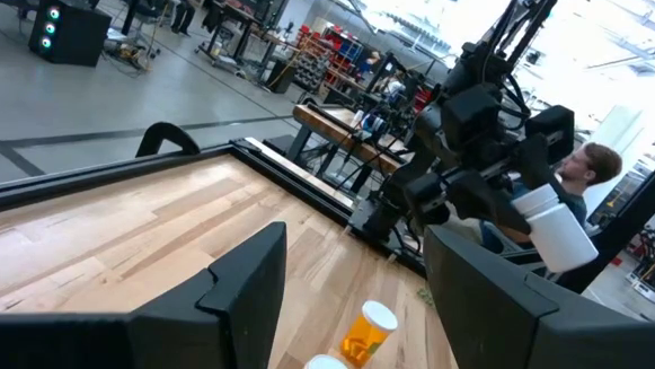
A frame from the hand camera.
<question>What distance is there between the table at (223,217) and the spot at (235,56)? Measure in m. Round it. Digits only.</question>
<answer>5.26</answer>
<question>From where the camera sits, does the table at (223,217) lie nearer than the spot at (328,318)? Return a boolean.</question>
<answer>false</answer>
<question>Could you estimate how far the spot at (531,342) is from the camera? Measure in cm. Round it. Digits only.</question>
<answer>6</answer>
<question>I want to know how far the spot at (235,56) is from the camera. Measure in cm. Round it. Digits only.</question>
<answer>533</answer>
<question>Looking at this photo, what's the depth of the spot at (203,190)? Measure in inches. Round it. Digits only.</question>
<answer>25</answer>
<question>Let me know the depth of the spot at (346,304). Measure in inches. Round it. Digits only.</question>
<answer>21</answer>
